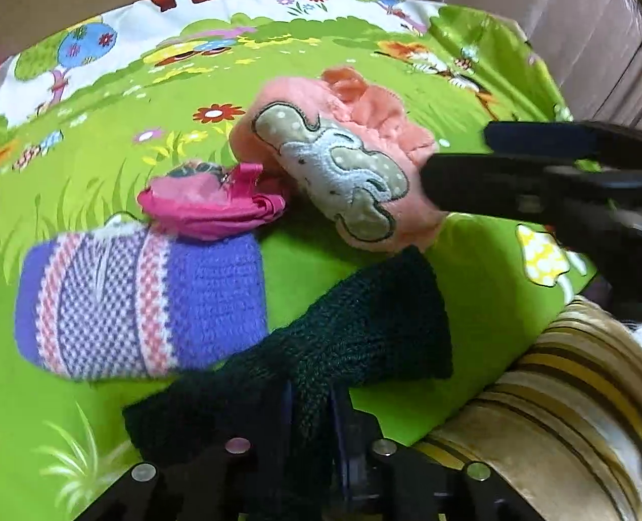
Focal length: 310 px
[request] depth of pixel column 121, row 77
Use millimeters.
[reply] about 271 mm
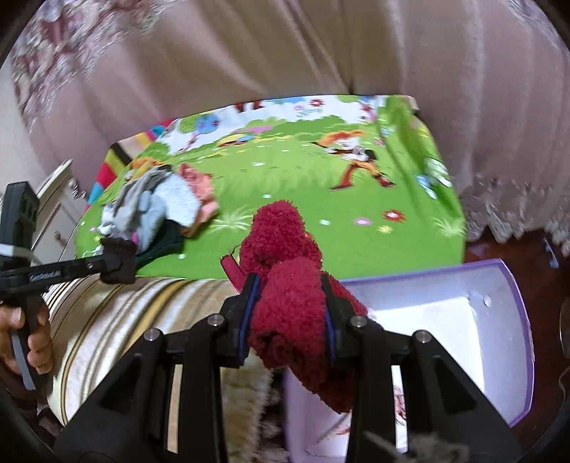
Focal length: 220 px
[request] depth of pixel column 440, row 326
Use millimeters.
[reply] about 262 mm
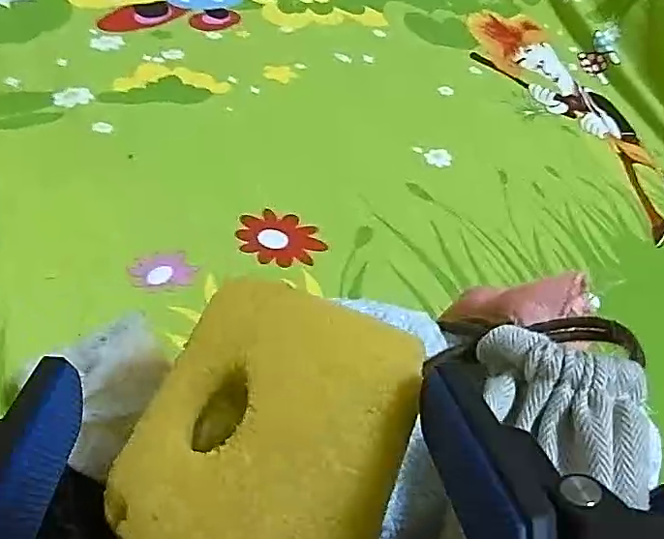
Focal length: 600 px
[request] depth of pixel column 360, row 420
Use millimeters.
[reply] about 117 mm
